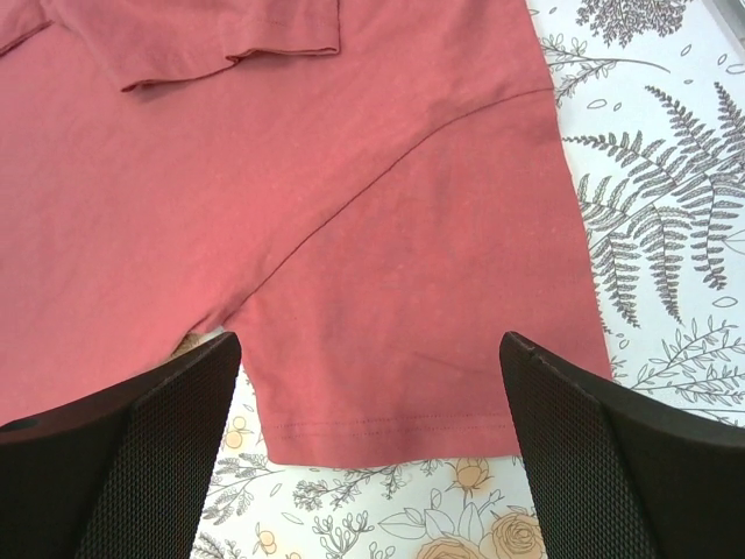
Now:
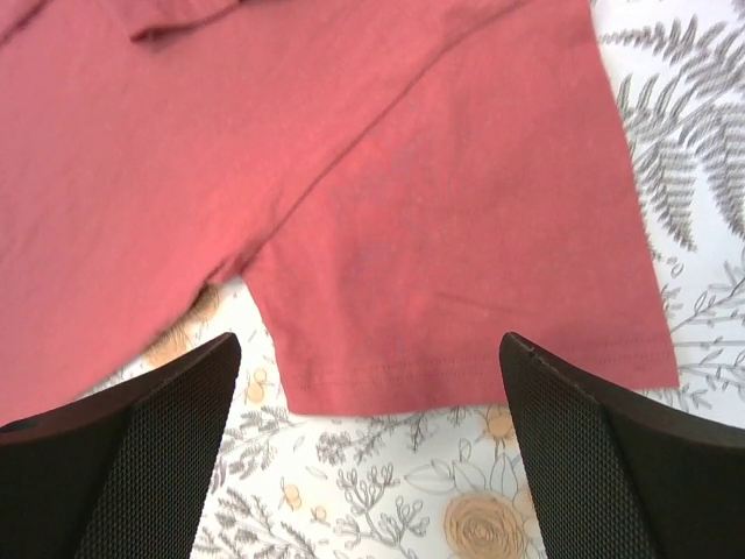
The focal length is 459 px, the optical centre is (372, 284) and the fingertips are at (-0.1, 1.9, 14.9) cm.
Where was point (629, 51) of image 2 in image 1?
[587, 152]
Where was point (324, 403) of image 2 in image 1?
[303, 453]
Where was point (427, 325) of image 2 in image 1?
[405, 383]
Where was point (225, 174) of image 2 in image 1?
[212, 226]
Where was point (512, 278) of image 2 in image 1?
[483, 344]
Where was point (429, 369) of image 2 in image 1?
[406, 424]
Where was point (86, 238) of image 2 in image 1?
[60, 277]
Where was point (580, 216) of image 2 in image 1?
[543, 291]
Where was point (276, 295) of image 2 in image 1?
[259, 346]
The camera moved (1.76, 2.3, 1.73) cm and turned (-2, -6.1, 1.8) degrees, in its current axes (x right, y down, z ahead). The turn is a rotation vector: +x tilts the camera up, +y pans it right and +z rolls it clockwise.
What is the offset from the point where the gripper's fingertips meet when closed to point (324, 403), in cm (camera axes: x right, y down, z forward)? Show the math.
Same point in image 1: (303, 453)
Lens distortion: small
With the camera's turn undone = (303, 453) rotated by (2, 6.1, -1.8) degrees = (358, 435)
Parallax in x = 358 − 324 = 34 px
Pixels from centre = 358 − 372 = -14 px
Depth = (focal length × move right − pixels from centre × move ahead) ÷ parallax = (459 × 1.76 − (-14) × 1.73) ÷ 34 = (807.84 − (-24.22)) ÷ 34 = 832.06 ÷ 34 = 24.5 cm
Right of the camera = (x − centre x) × depth ÷ focal length = (324 − 372) × 24.5 ÷ 459 = -2.6 cm
Down from the camera = (y − centre y) × depth ÷ focal length = (403 − 284) × 24.5 ÷ 459 = 6.4 cm
Offset = (right, down, depth) − fingertips = (-2.6, 6.4, 24.5) − (-0.1, 1.9, 14.9) = (-2.5, 4.5, 9.6) cm
Between the fingers? no
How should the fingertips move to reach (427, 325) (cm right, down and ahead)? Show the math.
Same point in image 1: (405, 383)
Lens distortion: small
With the camera's turn undone = (405, 383) rotated by (2, 6.1, -1.8) degrees = (457, 366)
Parallax in y = 366 − 325 = 41 px
Pixels from centre = 366 − 284 = 82 px
Depth = (focal length × move down − pixels from centre × move ahead) ÷ parallax = (459 × 2.3 − 82 × 1.73) ÷ 41 = (1055.7 − 141.86) ÷ 41 = 913.84 ÷ 41 = 22.3 cm
Right of the camera = (x − centre x) × depth ÷ focal length = (427 − 372) × 22.3 ÷ 459 = 2.7 cm
Down from the camera = (y − centre y) × depth ÷ focal length = (325 − 284) × 22.3 ÷ 459 = 2.0 cm
Offset = (right, down, depth) − fingertips = (2.7, 2.0, 22.3) − (-0.1, 1.9, 14.9) = (2.8, 0.1, 7.4) cm
Between the fingers? no
